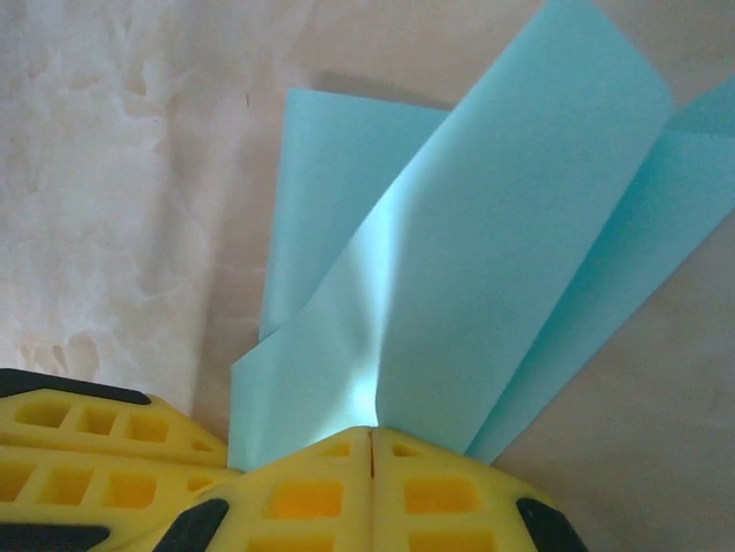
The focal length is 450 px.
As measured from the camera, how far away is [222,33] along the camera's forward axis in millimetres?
112

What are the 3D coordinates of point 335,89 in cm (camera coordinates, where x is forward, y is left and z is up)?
(9.4, 0.7, 4.0)

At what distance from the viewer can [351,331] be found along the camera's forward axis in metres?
0.09

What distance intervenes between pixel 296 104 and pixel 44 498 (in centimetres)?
9.6

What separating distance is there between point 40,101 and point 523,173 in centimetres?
19.3

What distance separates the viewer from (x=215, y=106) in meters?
0.12

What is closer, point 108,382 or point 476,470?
point 476,470

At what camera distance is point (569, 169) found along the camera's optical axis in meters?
0.07

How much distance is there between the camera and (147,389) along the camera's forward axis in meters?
0.15

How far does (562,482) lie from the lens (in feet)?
0.24

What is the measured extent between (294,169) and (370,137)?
0.02 metres

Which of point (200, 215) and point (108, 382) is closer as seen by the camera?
point (200, 215)

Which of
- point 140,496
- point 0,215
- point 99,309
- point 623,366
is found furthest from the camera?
point 0,215

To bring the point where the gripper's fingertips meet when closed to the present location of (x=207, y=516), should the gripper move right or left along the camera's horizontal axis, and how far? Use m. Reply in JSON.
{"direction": "left", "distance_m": 0.022}

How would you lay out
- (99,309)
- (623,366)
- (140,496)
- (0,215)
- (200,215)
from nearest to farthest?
(623,366) → (140,496) → (200,215) → (99,309) → (0,215)

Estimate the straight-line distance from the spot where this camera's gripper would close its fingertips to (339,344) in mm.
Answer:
23

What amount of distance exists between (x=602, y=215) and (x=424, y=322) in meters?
0.03

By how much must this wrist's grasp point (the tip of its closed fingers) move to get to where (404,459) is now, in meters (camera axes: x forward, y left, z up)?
(-0.017, -0.006, 0.005)

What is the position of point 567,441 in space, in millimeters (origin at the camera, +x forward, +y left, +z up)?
(73, -33, -26)

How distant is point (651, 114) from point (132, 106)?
13.9cm

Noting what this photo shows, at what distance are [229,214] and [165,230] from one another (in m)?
0.03

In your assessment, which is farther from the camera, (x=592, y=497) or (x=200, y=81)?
(x=200, y=81)

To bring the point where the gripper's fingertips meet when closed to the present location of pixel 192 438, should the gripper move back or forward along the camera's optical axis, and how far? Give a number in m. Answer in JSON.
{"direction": "forward", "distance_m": 0.025}

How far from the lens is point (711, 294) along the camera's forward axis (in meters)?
0.06

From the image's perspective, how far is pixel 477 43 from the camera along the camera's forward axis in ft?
0.25

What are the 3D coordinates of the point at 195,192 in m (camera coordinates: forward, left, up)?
(0.124, 0.047, 0.024)

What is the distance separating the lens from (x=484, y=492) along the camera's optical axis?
0.216 feet
